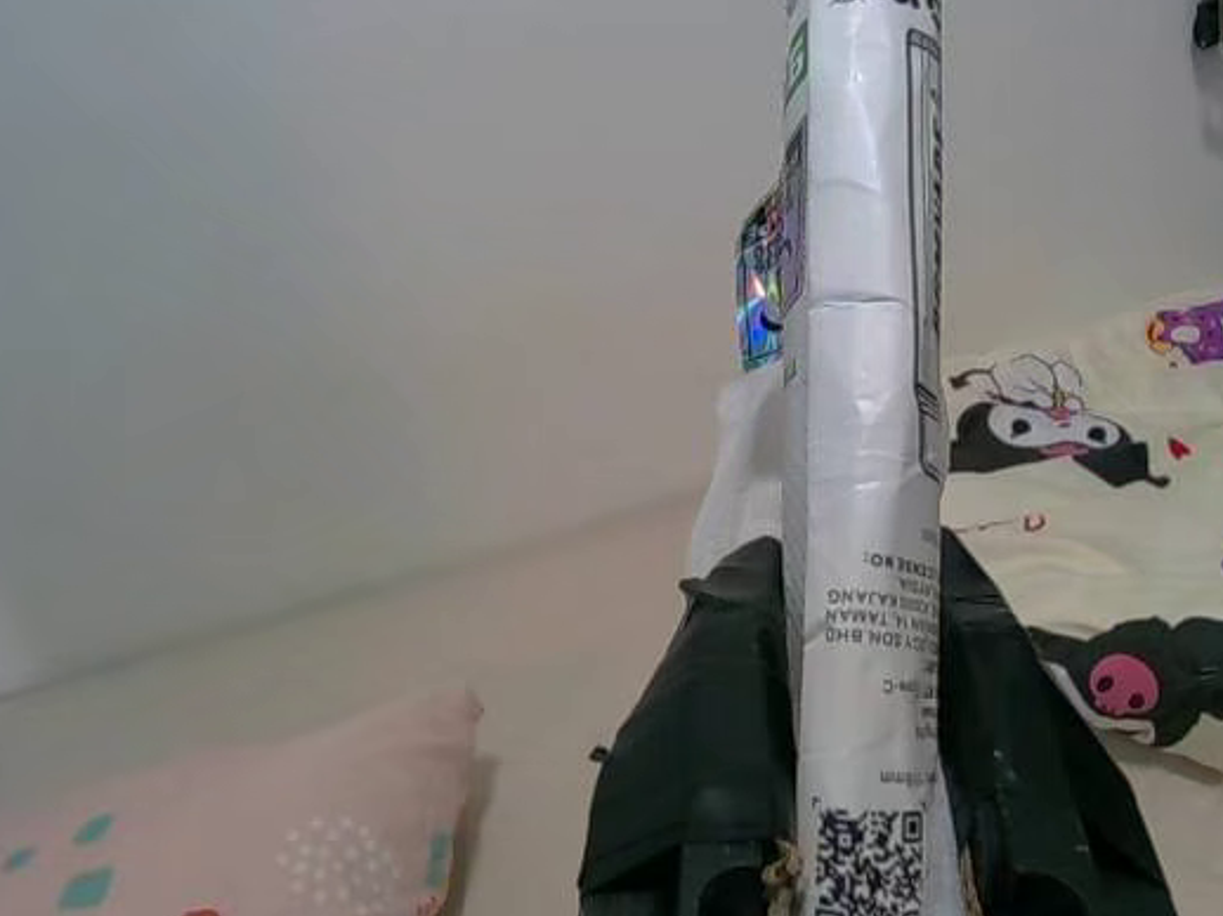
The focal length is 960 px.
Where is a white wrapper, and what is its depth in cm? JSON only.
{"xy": [862, 475], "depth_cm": 7.4}
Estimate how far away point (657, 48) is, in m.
0.860
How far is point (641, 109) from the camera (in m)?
0.874
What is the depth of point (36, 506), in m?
0.865
